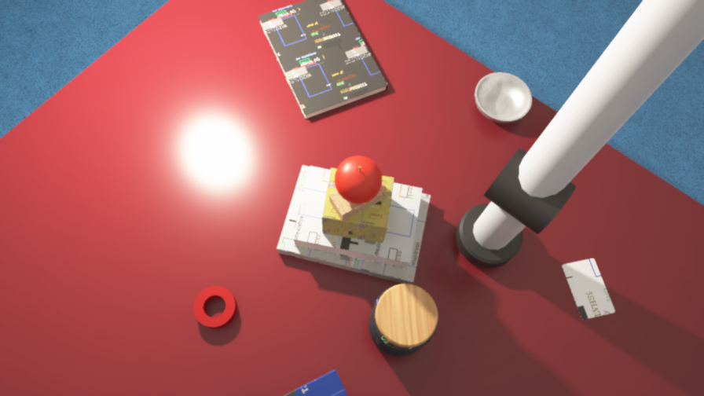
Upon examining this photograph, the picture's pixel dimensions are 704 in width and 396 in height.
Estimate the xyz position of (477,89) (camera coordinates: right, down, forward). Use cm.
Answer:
(21.3, -18.5, 89.2)

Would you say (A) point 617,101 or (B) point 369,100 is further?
(B) point 369,100

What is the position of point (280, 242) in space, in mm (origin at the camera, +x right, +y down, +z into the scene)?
(-107, 67, 788)

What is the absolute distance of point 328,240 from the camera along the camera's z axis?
2.478ft

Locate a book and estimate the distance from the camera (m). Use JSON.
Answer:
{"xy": [321, 56], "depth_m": 0.925}

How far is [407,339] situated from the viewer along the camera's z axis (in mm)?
665

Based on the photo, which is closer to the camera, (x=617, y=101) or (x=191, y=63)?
(x=617, y=101)

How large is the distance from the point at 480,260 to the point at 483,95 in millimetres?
308

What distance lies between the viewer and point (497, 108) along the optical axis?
0.911 meters

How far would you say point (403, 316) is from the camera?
676 mm

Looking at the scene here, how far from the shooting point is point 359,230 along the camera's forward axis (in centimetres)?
72.1

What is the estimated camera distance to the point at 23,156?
0.851 metres

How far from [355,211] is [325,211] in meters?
0.041

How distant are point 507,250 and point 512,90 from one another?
0.302 m

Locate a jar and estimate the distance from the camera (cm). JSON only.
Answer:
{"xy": [403, 320], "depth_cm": 67.4}

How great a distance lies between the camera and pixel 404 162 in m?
0.871

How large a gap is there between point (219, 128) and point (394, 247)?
1.197ft

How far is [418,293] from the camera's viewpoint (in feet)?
2.255

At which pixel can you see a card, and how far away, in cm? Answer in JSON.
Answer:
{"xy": [588, 288], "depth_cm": 80.0}
